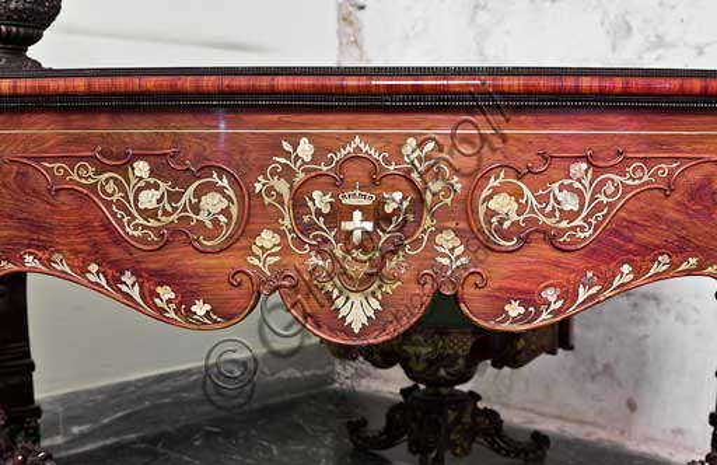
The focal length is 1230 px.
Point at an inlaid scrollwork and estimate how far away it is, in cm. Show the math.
Position in the image: (153, 196)
Endpoints: (10, 157), (245, 219)
Size in pixels = √((245 − 10)² + (219 − 157)²) = 243 px
True size ≈ 43.1 cm
Distance from the camera = focal length × true size ÷ size in pixels = 1230 × 43.1 ÷ 243 = 218.2 cm
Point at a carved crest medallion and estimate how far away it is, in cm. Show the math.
Position in the image: (352, 217)
Endpoints: (248, 259), (455, 178)
Size in pixels = √((455 − 248)² + (259 − 178)²) = 222 px
True size ≈ 38.9 cm
Distance from the camera = focal length × true size ÷ size in pixels = 1230 × 38.9 ÷ 222 = 215.5 cm
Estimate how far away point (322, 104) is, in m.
2.108
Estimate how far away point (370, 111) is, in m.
2.110
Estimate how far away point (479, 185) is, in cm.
213.3
